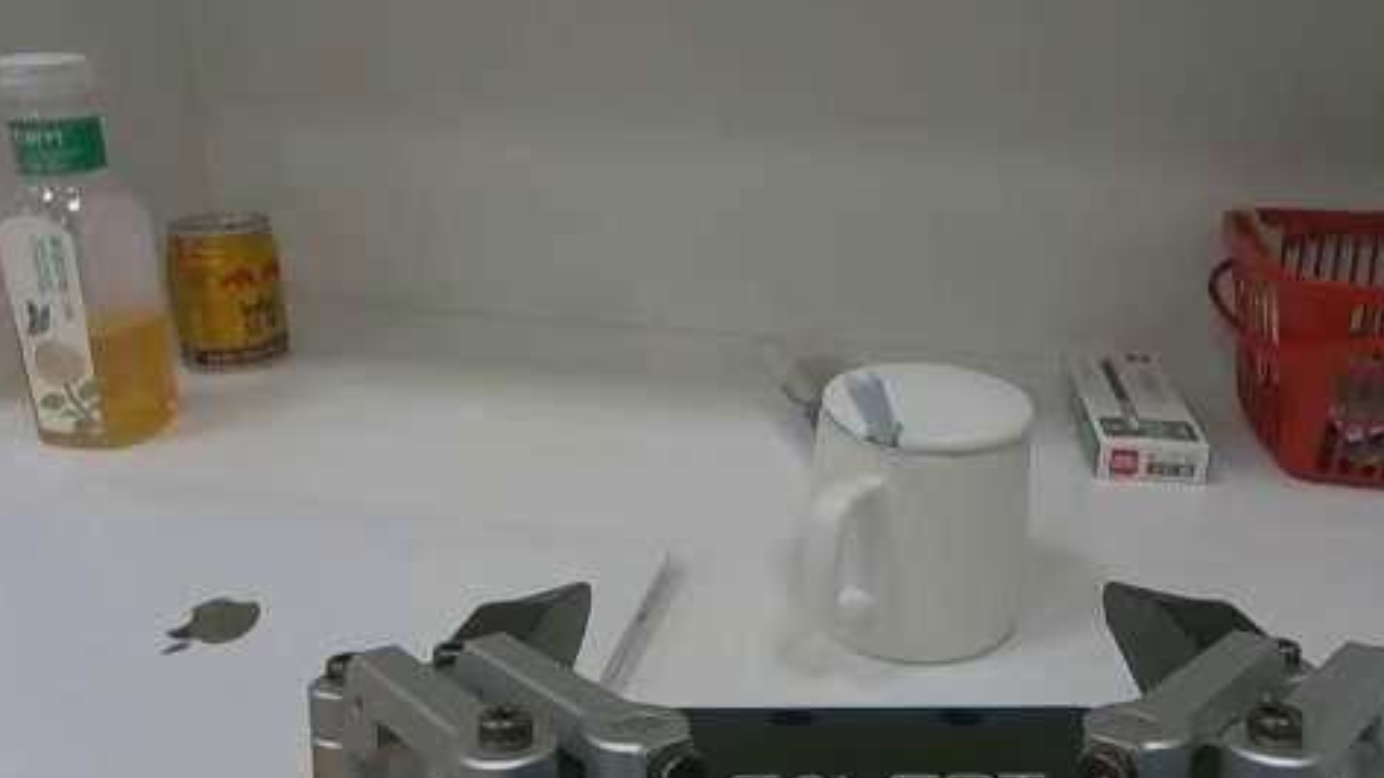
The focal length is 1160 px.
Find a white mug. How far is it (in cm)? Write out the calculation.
Position in the image: (914, 510)
Endpoints: (903, 661), (933, 365)
Apparent span = sqrt((933 - 903)**2 + (661 - 365)**2) = 298 px
Real span ~ 12.0 cm
Distance from the camera = focal length * real span / apparent span = 1160 * 12.0 / 298 = 46.7 cm
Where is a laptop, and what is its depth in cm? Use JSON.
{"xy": [203, 618], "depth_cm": 44.8}
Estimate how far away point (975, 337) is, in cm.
79.2
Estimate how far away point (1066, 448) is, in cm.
65.3
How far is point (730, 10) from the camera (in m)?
0.745
